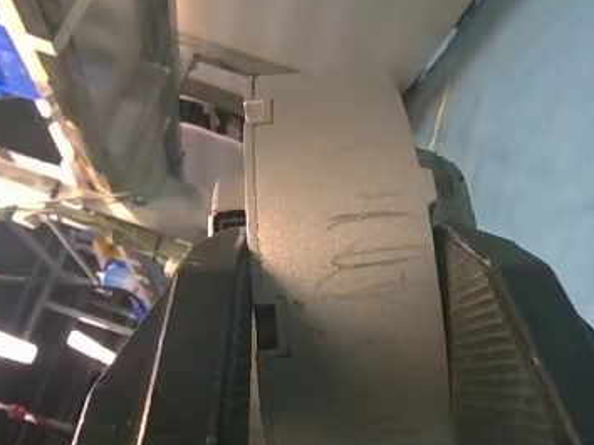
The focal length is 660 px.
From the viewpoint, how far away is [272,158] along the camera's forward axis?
0.10m

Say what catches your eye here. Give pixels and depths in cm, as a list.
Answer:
- grey drum (348, 338): 8.8 cm

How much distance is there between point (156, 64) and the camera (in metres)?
0.95

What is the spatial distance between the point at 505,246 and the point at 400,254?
0.01m

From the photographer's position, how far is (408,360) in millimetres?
89

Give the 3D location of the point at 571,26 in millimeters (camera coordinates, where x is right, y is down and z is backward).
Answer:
(218, -156, -524)

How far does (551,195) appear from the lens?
46.3 centimetres

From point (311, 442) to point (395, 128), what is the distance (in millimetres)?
47

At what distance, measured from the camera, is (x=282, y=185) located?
0.09m

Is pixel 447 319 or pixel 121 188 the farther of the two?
pixel 121 188

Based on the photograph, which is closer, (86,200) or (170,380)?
(170,380)

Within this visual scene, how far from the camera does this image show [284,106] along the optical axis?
0.344 ft

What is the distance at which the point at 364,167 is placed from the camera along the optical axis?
3.82 inches

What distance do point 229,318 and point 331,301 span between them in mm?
19

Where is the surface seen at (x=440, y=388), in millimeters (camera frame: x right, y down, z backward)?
(19, 22, -89)

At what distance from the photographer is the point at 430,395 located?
3.53 inches

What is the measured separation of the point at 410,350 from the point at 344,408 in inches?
0.46
